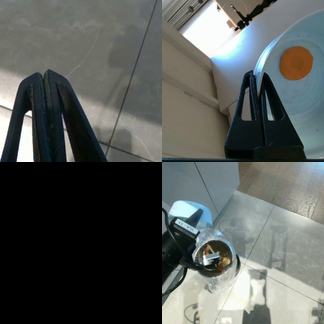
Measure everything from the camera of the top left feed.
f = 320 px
[request] Depth estimate for the spot at <46, 10>, please. Use centimetres. Use a full sentence.
[reply] The photo places the spot at <46, 10> at a depth of 70.7 centimetres.
[request] Depth estimate for the spot at <2, 103>, please. Use centimetres. Use a full sentence.
[reply] The photo places the spot at <2, 103> at a depth of 65.6 centimetres.
[request] Depth estimate for the spot at <91, 103>, please. Use centimetres. Use a full sentence.
[reply] The photo places the spot at <91, 103> at a depth of 67.7 centimetres.
[request] Depth estimate for the spot at <28, 44>, please. Use centimetres. Use a full sentence.
[reply] The photo places the spot at <28, 44> at a depth of 68.8 centimetres.
[request] Depth estimate for the spot at <52, 22>, please. Use centimetres. Use a full sentence.
[reply] The photo places the spot at <52, 22> at a depth of 70.3 centimetres.
[request] Depth estimate for the spot at <89, 102>, please. Use centimetres. Use a full sentence.
[reply] The photo places the spot at <89, 102> at a depth of 67.5 centimetres.
[request] Is the camera more than 200 centimetres away from the spot at <136, 112>? Reply YES or NO.
[reply] NO
[request] Between the spot at <28, 44> and the spot at <46, 10>, how far is it (centimetres)? Use a full sentence.
[reply] Measured in 3D, the distance from the spot at <46, 10> to the spot at <28, 44> is 8.6 centimetres.
